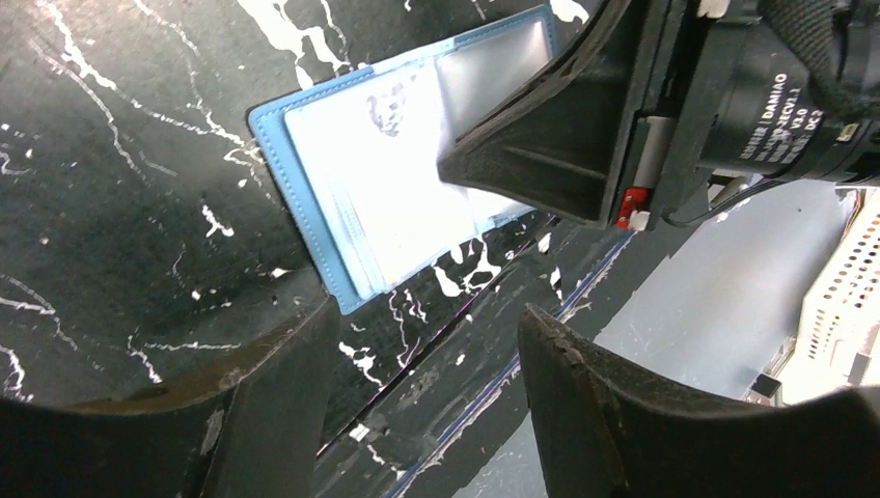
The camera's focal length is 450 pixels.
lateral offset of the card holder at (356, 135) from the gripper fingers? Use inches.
1.2 left
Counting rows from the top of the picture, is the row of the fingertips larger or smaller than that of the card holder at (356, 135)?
larger
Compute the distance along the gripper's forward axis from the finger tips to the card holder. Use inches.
3.3
